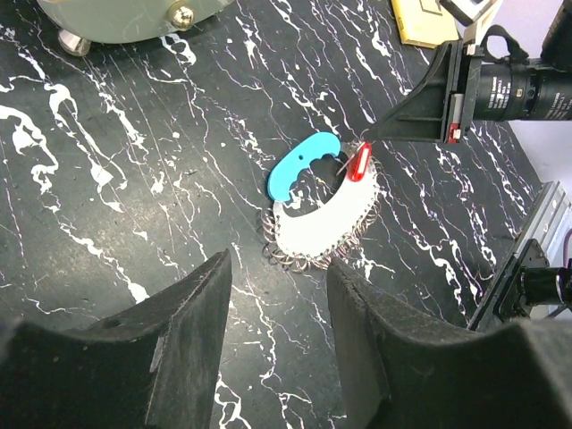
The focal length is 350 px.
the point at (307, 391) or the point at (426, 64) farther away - the point at (426, 64)
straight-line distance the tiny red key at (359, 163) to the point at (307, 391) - 26.2 centimetres
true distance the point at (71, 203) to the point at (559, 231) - 86.3 centimetres
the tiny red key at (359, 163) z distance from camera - 42.0 centimetres
